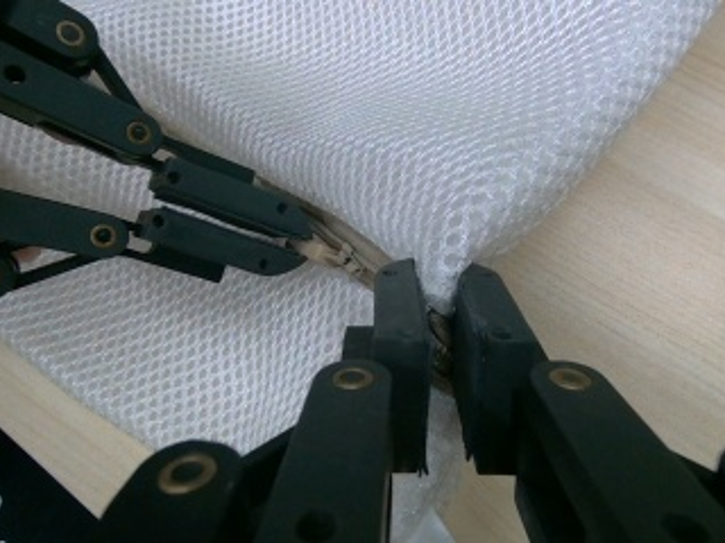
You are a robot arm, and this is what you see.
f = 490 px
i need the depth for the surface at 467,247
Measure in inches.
3.8

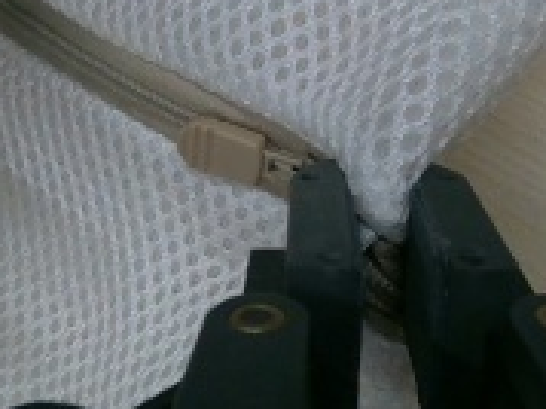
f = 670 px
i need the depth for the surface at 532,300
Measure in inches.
2.7

